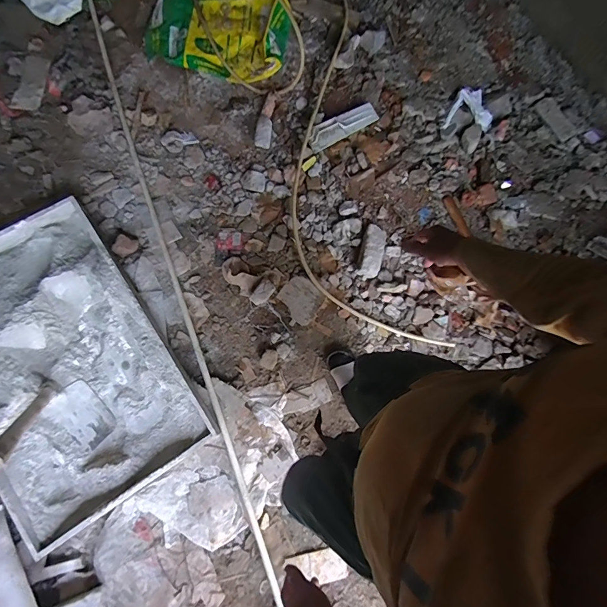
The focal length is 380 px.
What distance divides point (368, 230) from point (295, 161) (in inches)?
15.83

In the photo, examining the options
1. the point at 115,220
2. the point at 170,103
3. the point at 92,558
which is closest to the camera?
the point at 92,558

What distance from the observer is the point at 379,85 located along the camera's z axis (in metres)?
1.542

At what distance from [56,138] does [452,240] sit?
1663 mm

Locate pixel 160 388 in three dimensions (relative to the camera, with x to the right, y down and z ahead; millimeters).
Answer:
(-465, 276, 1230)

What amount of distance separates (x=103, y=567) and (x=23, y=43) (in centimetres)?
208.3

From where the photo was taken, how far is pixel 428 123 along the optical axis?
150.2cm

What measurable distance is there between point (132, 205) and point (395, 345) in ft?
3.705

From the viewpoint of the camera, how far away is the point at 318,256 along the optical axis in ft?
4.588

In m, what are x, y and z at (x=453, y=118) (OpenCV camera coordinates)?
(0.605, -0.749, 1.522)

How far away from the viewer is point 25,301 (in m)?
1.198

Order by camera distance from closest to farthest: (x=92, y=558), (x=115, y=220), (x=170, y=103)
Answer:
(x=92, y=558) < (x=115, y=220) < (x=170, y=103)

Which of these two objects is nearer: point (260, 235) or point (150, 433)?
point (150, 433)

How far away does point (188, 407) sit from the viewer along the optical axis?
120.2 centimetres

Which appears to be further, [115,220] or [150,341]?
[115,220]

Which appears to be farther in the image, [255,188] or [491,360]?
[255,188]

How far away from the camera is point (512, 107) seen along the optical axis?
1.559 metres

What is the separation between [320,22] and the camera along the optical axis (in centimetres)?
164.4

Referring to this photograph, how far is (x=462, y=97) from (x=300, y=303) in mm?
1091

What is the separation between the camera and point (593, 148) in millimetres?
1492

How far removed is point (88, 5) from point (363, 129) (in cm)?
136.0

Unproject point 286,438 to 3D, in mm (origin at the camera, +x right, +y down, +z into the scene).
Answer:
(-56, 454, 1278)

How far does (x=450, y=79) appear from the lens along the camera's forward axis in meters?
1.584
